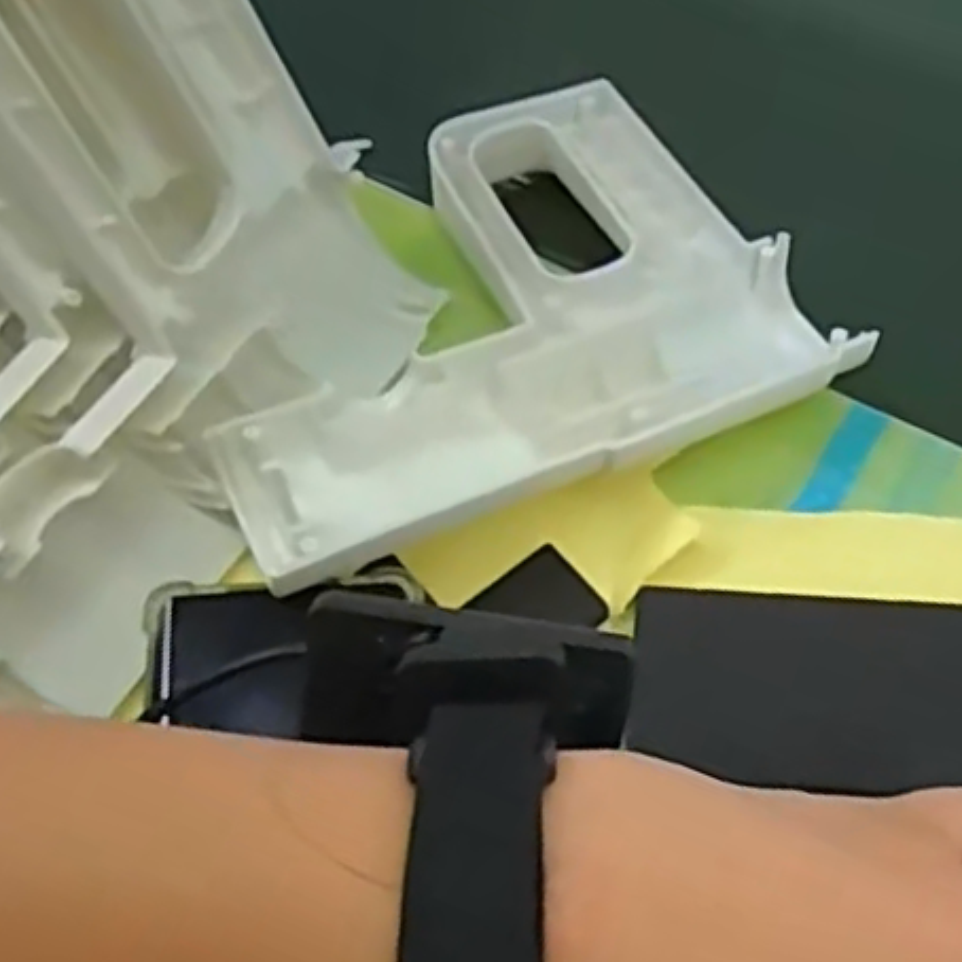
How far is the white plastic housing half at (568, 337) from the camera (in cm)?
40.6
